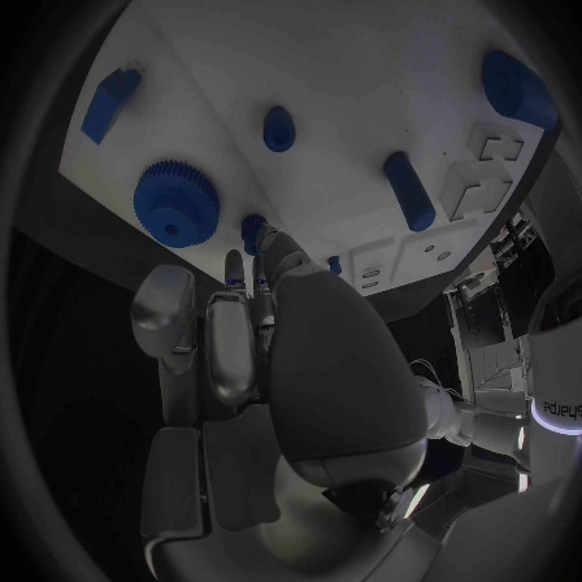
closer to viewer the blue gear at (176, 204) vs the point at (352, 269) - the blue gear at (176, 204)
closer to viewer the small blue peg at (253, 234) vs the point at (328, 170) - the point at (328, 170)
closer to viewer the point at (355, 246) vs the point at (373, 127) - the point at (373, 127)
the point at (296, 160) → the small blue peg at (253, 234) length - 59 millimeters
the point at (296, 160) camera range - 85 millimeters
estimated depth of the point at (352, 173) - 93 millimeters
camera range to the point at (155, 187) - 80 millimeters
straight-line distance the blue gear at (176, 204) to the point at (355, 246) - 171 millimeters
